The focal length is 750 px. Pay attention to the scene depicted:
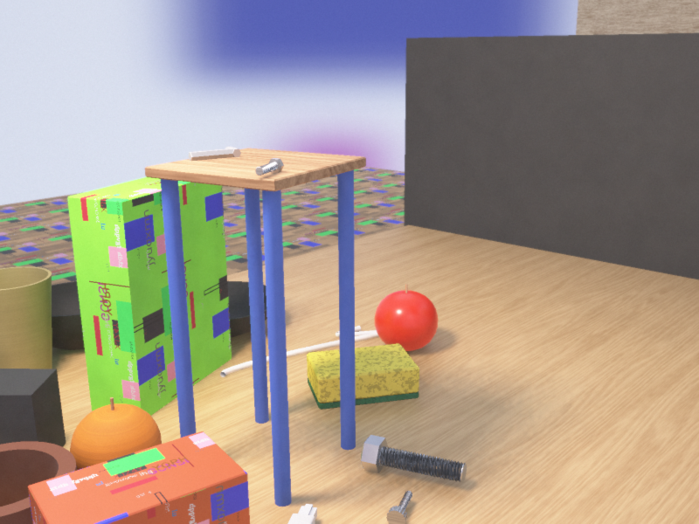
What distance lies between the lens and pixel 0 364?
74.3cm

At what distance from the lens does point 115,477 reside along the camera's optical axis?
0.460m

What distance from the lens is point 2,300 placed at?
2.354 feet

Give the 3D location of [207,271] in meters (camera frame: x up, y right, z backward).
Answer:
(-0.009, -0.146, -0.771)

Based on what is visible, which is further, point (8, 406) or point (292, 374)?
point (292, 374)

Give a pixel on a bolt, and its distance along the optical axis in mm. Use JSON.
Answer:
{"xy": [399, 511], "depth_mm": 536}

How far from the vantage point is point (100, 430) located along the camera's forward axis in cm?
56.4

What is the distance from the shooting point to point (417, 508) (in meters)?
0.562

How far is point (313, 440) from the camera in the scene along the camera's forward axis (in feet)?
2.167

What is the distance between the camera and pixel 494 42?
1.247 metres

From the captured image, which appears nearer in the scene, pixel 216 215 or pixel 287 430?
pixel 287 430

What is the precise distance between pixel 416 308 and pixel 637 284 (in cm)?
43.1

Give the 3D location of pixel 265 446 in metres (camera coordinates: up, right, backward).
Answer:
(-0.160, -0.073, -0.651)

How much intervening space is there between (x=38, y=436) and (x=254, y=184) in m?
0.288

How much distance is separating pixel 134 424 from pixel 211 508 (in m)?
0.146

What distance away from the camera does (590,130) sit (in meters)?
1.166

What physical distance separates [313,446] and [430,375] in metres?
0.185

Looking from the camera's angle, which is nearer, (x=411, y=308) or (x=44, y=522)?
(x=44, y=522)

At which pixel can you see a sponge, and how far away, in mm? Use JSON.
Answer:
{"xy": [372, 375], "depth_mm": 719}
